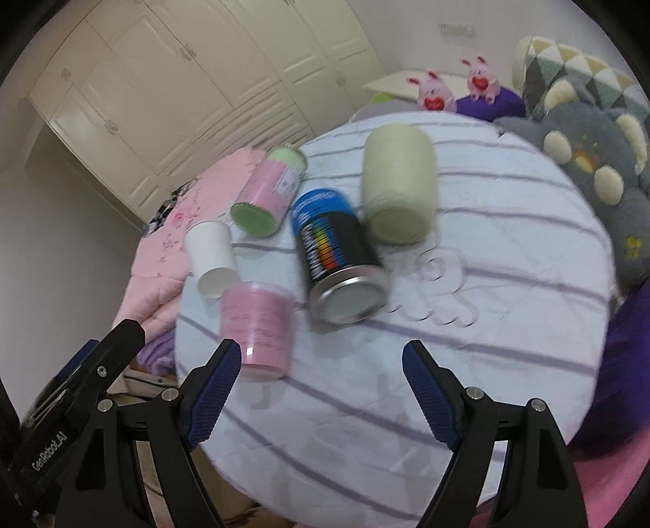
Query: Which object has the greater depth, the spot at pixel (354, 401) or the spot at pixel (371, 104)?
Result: The spot at pixel (371, 104).
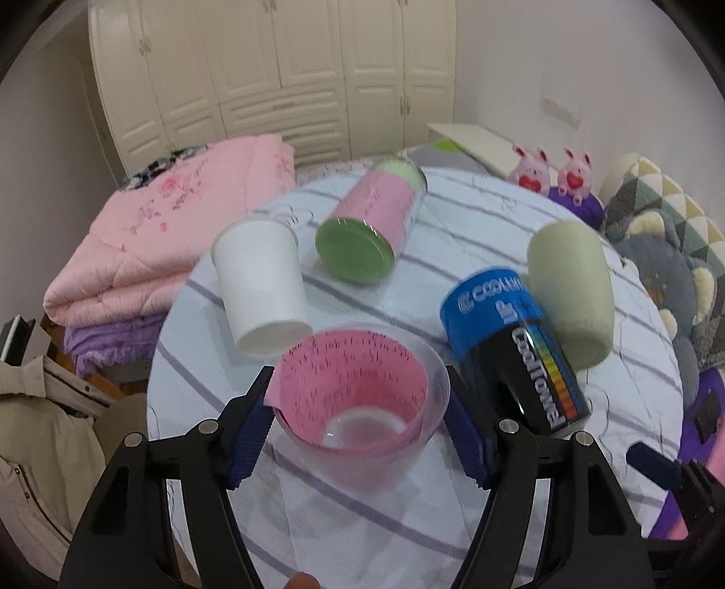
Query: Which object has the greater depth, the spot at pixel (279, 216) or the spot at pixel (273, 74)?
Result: The spot at pixel (273, 74).
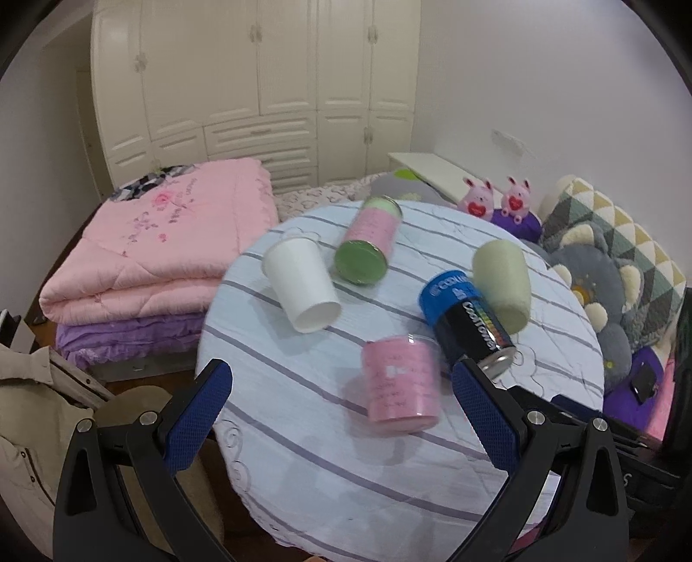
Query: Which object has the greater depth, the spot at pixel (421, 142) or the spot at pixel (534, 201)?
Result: The spot at pixel (421, 142).
